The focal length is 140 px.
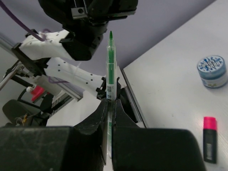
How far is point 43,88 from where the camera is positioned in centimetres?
104.6

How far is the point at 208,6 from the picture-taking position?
638mm

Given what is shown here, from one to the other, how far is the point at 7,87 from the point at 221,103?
264.9 centimetres

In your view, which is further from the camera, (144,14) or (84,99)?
(84,99)

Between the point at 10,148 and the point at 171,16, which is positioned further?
the point at 171,16

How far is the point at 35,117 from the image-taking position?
2.351 metres

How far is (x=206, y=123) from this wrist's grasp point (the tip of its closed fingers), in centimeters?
30.5

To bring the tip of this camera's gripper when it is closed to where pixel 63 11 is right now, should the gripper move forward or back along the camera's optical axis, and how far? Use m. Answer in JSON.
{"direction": "forward", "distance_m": 0.078}

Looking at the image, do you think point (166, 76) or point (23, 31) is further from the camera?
point (23, 31)

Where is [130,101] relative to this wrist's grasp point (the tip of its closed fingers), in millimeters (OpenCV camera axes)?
(58, 50, 410)

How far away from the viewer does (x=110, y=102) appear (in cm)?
13.1

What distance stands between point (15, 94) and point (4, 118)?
1.548ft

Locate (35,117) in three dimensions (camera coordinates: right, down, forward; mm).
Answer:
(-1386, 567, 2360)

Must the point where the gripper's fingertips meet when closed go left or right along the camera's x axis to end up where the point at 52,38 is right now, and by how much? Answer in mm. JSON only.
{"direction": "left", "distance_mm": 140}

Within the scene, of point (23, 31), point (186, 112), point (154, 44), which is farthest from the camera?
point (154, 44)

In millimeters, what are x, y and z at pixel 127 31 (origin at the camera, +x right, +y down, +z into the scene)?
(52, -263, 690)

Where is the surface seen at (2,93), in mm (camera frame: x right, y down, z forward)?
(-1808, 137, 2175)

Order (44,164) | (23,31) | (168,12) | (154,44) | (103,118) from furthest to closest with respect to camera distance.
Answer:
(154,44), (168,12), (23,31), (103,118), (44,164)

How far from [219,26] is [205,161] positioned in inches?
19.24

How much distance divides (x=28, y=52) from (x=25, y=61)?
0.178ft

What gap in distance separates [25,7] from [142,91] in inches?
22.90

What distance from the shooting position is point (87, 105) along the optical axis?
737mm

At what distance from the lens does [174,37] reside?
2.138ft

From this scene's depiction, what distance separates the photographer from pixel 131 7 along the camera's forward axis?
15.2cm

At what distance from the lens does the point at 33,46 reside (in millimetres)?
355

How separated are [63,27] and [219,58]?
1.266 ft

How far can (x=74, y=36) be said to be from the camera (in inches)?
10.70
